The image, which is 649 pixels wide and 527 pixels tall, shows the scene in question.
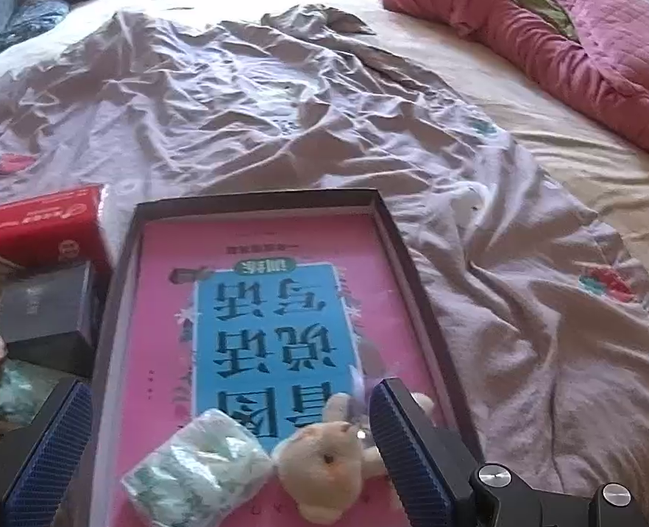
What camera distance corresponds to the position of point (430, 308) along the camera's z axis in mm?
316

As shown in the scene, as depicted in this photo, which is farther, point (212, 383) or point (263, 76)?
point (263, 76)

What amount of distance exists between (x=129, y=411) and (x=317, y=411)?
4.84 inches

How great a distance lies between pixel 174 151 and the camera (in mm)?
527

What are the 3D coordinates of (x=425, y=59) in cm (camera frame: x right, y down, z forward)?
(21.2, -39.2, 81.7)

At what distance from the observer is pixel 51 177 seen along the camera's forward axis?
480 millimetres

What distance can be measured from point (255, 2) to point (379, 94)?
0.745m

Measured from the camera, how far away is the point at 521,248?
411 millimetres

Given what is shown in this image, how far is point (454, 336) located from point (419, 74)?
55.3 centimetres

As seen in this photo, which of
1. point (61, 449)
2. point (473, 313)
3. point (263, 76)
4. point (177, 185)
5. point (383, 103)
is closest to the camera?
point (61, 449)

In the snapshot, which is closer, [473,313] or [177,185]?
[473,313]

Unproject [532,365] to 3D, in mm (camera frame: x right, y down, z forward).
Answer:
(158, 74, 310)

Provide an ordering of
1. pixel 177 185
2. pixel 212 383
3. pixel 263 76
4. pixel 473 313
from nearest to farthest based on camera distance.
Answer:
1. pixel 212 383
2. pixel 473 313
3. pixel 177 185
4. pixel 263 76

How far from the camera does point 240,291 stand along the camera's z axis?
352mm

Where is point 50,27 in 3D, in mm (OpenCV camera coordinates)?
(-842, -776, 1123)

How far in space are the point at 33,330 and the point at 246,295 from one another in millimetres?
162

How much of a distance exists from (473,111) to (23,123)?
2.250 feet

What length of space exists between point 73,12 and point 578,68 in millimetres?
1608

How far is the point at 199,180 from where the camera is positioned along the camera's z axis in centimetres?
44.8

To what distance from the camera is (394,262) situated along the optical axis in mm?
381

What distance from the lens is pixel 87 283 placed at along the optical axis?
28.1 cm

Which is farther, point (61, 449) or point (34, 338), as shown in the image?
point (34, 338)

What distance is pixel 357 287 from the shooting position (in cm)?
36.4
